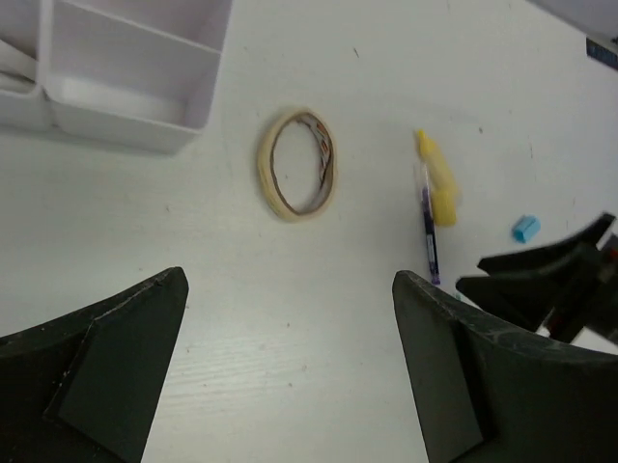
What's the distance to the point at x=154, y=444 from the camera position?
29.4 cm
What distance is the point at x=322, y=317 from the camera at?
36.9 cm
In the actual world, the point at x=322, y=317 is how far from the point at x=240, y=132?
19.0 cm
